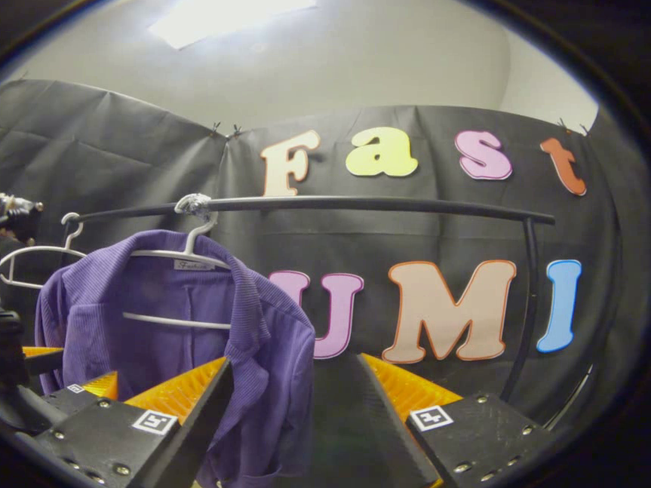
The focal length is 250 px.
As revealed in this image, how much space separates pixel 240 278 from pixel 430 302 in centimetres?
46.9

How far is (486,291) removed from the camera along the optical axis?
0.500 metres

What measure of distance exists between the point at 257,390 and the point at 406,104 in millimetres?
1115

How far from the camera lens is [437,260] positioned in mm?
576

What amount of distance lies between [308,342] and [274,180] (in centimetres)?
73.9

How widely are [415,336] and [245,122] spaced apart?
56.97 inches

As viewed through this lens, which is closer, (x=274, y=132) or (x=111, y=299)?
(x=111, y=299)

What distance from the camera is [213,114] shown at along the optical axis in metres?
1.151

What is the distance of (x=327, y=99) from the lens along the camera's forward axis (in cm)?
108.9

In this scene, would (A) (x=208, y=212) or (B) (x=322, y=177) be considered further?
(B) (x=322, y=177)

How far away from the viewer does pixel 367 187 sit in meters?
0.729

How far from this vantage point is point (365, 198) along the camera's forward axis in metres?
0.273

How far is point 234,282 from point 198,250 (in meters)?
0.069

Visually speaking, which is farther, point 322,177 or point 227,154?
point 227,154

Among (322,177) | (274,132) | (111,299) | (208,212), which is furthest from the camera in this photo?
(274,132)

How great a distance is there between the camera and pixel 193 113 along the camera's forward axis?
1144mm

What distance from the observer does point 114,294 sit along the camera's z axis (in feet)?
0.619

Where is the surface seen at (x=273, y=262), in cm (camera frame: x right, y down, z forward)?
(-17.0, 7.0, 77.4)

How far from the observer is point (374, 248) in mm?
652

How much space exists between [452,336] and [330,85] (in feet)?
4.380

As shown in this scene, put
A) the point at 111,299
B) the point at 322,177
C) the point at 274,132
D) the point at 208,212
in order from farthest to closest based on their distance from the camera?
the point at 274,132, the point at 322,177, the point at 208,212, the point at 111,299

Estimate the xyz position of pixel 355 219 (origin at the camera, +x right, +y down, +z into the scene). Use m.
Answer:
(0.090, -0.083, 0.703)

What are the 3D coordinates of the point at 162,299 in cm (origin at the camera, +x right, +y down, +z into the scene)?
(-20.7, 7.8, 24.9)
